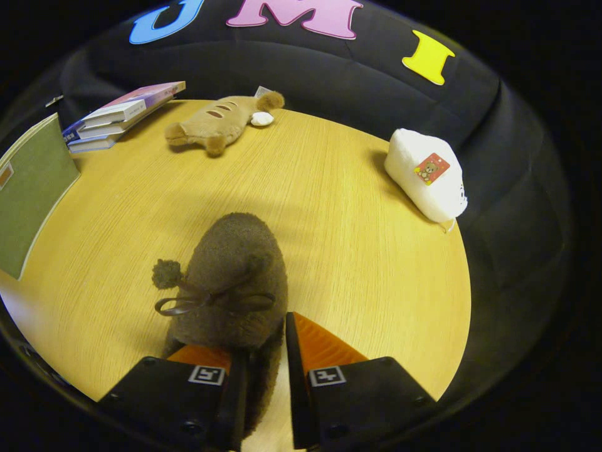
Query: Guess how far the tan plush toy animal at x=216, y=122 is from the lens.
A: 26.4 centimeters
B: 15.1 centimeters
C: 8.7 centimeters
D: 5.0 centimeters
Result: A
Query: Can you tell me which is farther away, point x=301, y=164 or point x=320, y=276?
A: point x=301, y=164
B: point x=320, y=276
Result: A
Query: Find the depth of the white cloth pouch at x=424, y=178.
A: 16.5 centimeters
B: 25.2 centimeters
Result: B
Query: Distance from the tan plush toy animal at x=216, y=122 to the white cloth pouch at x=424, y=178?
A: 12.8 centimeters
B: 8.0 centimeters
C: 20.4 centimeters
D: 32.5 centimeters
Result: D
